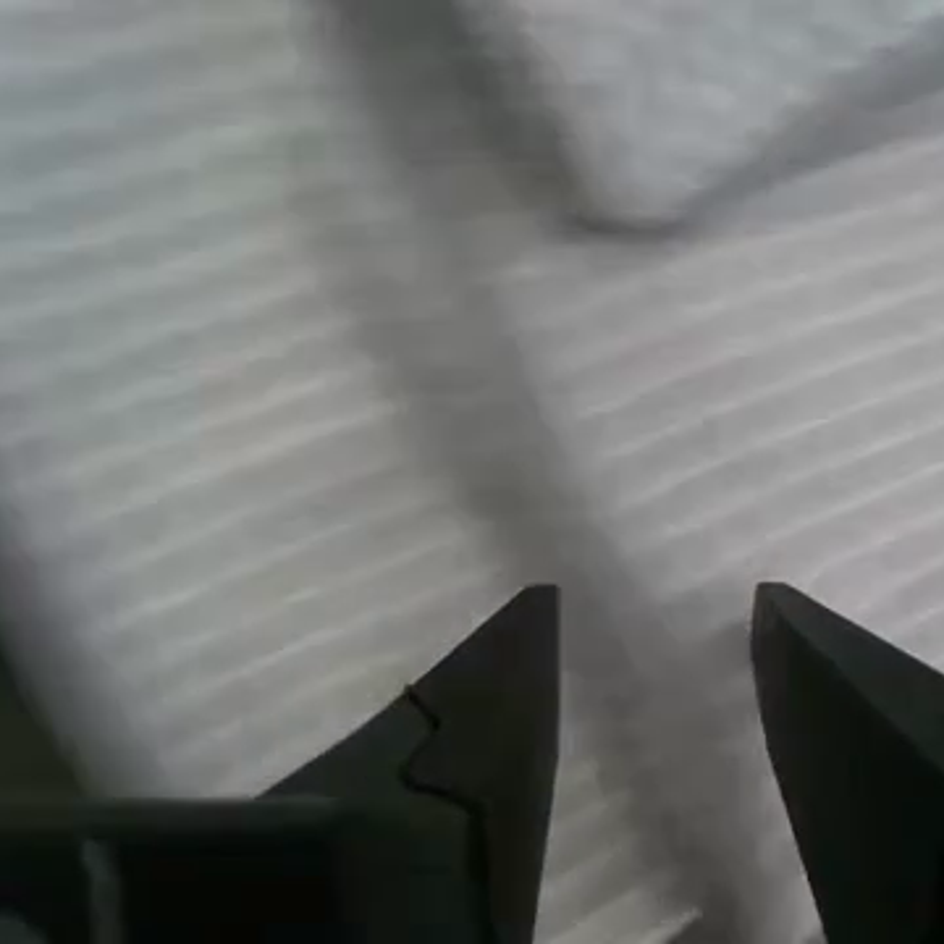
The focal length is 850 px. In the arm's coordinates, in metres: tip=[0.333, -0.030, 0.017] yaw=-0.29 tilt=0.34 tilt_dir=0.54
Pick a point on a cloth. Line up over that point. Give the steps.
Cloth: at (289, 397)
Spot straight below the gripper: (628, 600)
Offset right in the image ≈ -0.047 m
Offset up in the image ≈ 0.030 m
Image right, in the arm's axes = (cos(yaw), sin(yaw)) = (cos(-0.29), sin(-0.29)) = (0.958, -0.286)
Image up, in the arm's axes = (-sin(yaw), cos(yaw)) = (0.286, 0.958)
Move = offset right × image right + offset up × image up = -0.047 × (0.958, -0.286) + 0.030 × (0.286, 0.958) = (-0.036, 0.042) m
Target = tip + move = (0.333, -0.030) + (-0.036, 0.042) = (0.297, 0.012) m
Distance to move = √((-0.036)² + 0.042²) = 0.055 m
Lined up to begin with (within 0.02 m)? 0.055 ≥ 0.02, so no
